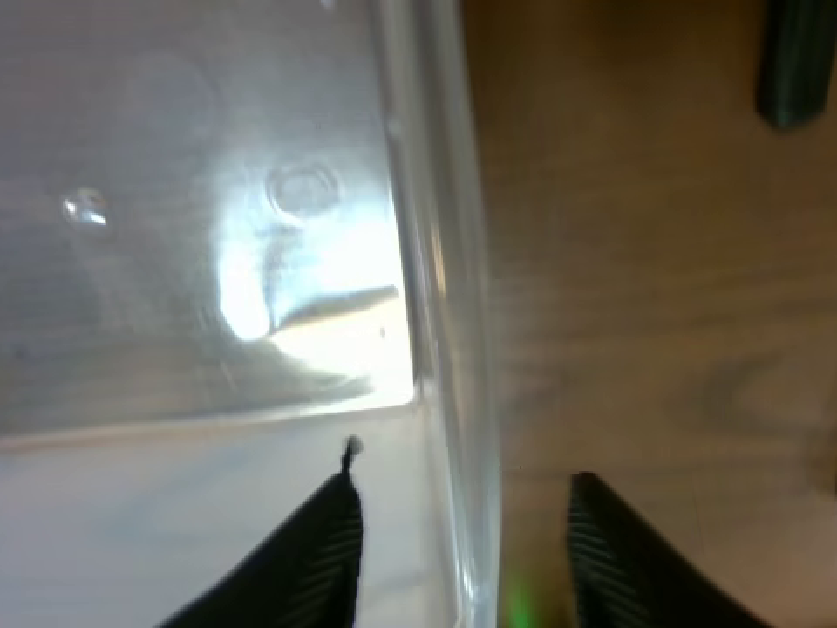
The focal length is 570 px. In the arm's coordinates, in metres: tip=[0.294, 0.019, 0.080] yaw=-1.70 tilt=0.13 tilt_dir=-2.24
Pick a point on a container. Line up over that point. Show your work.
Container: pixel (197, 252)
Where the gripper would land: (431, 281)
Gap right in the picture ~ -0.069 m
Gap up in the picture ~ 0.012 m
Picture right, in the arm's axes = (cos(yaw), sin(yaw)) = (cos(-1.70), sin(-1.70)) = (-0.129, -0.992)
Picture up, in the arm's axes = (-sin(yaw), cos(yaw)) = (0.992, -0.129)
Move = gap right * picture right + gap up * picture up = -0.069 * (-0.129, -0.992) + 0.012 * (0.992, -0.129) = (0.021, 0.067) m
Target = tip + move = (0.294, 0.019) + (0.021, 0.067) = (0.315, 0.086) m
Length of the move = sqrt(0.021**2 + 0.067**2) = 0.070 m
Lined up before the move (within 0.02 m)? 0.070 >= 0.02, so no
